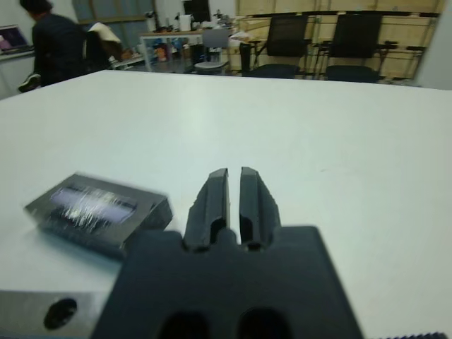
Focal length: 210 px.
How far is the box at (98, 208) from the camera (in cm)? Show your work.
Physical span ≈ 6.0 cm
Edges: (89, 248), (106, 181)
Apparent span = √((106 - 89)² + (248 - 181)²) = 69 px
Distance = focal length · physical span / apparent span = 210 · 6.0 / 69 = 18.3 cm
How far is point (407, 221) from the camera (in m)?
0.179
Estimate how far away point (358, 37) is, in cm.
201.4
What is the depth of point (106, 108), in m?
0.444
